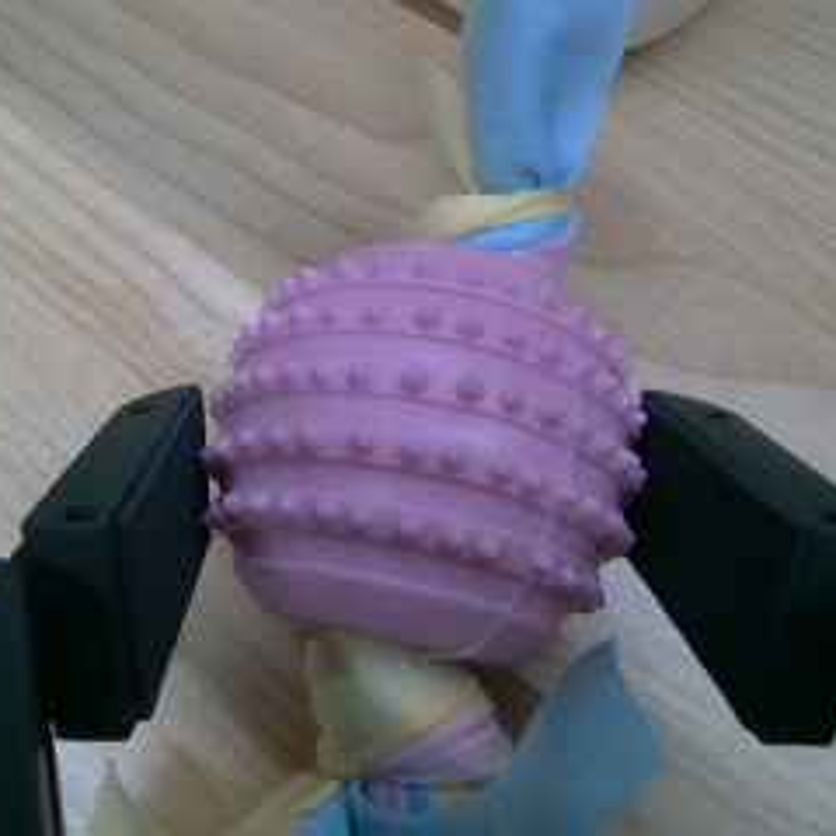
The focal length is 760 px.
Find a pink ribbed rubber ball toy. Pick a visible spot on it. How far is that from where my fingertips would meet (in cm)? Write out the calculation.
Where the fingertips would meet: pixel (417, 461), depth: about 11.2 cm
Pink ribbed rubber ball toy: pixel (423, 461), depth: about 6.8 cm
Forward = object depth - fingertip depth = 6.8 - 11.2 = -4.4 cm
Right of the fingertips: about -0.3 cm
Down from the fingertips: about -0.3 cm
Total distance = sqrt(forward^2 + right^2 + down^2) = sqrt((-4.4)^2 + (-0.3)^2 + (-0.3)^2) = 4.4 cm
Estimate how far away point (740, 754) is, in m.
0.12
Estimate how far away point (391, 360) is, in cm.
7.2
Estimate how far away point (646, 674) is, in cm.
12.0
